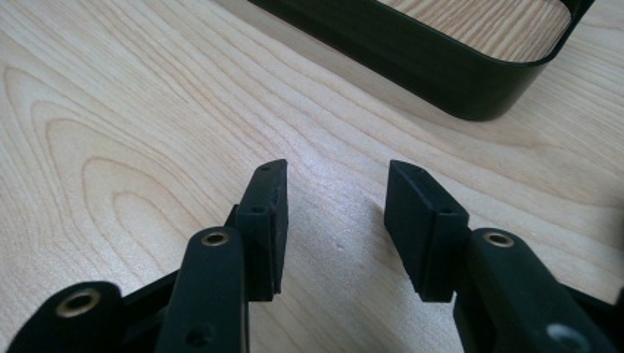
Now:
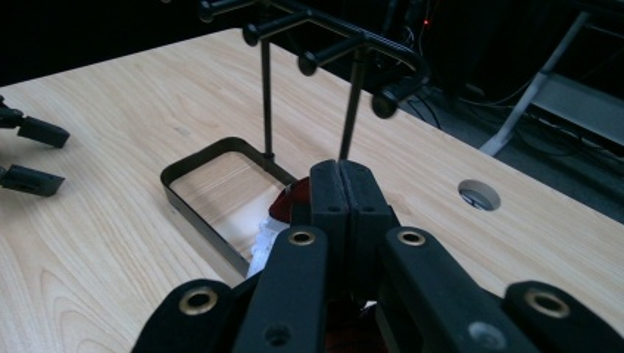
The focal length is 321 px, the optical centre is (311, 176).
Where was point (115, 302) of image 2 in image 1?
[136, 104]
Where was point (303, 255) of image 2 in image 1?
on the gripper
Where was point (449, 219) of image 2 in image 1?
out of view
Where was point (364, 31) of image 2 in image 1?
out of view
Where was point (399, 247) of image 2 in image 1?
on the gripper
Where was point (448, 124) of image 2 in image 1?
out of view
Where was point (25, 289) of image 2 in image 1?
out of view
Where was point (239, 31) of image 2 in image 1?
out of view
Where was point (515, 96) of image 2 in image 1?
out of view
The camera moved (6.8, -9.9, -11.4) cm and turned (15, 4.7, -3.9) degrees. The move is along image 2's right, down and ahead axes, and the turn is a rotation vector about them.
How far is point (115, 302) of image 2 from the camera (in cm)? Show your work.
Same point in image 1: (136, 104)
Lens distortion: small
Without the rotation = (136, 104) rotated by (-15, -4.7, 3.9) degrees = (109, 175)
Shift in y = 175 − 302 = -127 px
Pixels from centre = 175 − 176 = -1 px
Depth = (focal length × move down − pixels from centre × move ahead) ÷ shift = (321 × (-9.9) − (-1) × (-11.4)) ÷ (-127) = (-3177.9 − 11.4) ÷ (-127) = -3189.3 ÷ (-127) = 25.1 cm
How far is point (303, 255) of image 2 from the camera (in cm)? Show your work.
Same point in image 1: it moves with the camera, so can't triangulate
Depth by eye ≈ 6.6 cm
